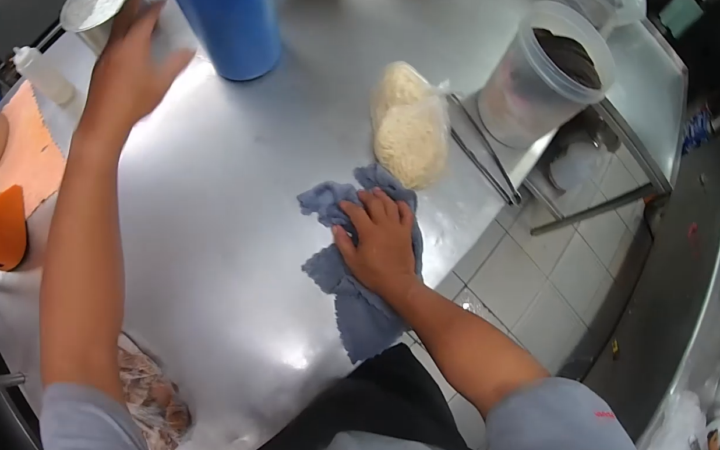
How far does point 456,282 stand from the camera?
1.444 meters

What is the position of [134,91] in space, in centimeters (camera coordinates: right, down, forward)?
(-19.3, -11.5, 25.0)

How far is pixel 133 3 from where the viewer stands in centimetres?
24.9

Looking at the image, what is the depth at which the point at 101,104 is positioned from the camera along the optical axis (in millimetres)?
238

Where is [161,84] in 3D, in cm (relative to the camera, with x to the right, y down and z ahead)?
(-17.9, -12.8, 27.2)

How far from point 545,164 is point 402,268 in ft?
3.703

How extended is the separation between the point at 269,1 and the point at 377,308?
478 millimetres

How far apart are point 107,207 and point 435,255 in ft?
1.501

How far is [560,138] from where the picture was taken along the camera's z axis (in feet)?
4.127

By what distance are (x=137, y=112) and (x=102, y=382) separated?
9.99 inches

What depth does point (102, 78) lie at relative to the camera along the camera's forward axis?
23.9 centimetres

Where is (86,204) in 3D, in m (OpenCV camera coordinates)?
(-0.231, -0.014, 0.240)

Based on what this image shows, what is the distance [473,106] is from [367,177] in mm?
246

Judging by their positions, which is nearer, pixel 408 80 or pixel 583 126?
pixel 408 80

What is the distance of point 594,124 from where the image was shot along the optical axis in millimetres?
1162

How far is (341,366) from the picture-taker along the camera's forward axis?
0.507 m

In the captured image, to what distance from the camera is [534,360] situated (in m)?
0.342

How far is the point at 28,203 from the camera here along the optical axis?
501mm

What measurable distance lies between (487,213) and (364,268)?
0.238m
